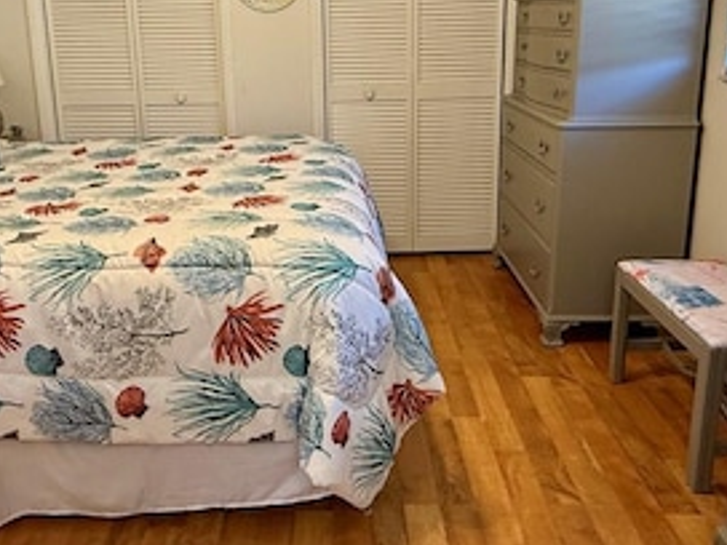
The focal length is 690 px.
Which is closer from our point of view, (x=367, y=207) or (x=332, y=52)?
(x=367, y=207)

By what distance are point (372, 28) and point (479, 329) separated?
1.57m

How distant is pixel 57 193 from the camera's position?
2227 mm

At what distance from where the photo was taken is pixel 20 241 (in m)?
1.76

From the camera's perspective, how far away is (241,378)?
1736 millimetres

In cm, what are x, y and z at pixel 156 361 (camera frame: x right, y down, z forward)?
(-51, 20, 171)

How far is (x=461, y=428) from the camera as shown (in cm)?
234

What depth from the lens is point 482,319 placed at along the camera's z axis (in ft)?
10.1

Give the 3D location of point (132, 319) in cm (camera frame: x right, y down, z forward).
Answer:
(-56, 10, 167)

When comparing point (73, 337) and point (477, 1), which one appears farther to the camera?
point (477, 1)

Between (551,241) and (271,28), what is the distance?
5.64 ft

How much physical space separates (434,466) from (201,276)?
36.9 inches

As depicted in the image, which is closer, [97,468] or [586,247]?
[97,468]

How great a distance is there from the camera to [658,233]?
9.12ft

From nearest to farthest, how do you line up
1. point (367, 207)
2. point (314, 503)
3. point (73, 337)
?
point (73, 337), point (314, 503), point (367, 207)

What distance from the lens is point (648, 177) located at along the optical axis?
8.82 ft

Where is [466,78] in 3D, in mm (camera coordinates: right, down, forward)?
(516, -1010, 3483)

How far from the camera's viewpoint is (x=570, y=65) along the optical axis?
8.44 feet

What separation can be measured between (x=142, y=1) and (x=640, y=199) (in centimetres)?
249

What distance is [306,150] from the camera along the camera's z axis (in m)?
2.86

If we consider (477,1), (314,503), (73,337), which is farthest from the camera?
(477,1)

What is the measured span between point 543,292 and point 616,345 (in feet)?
1.39

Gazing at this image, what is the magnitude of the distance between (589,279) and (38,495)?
205 cm
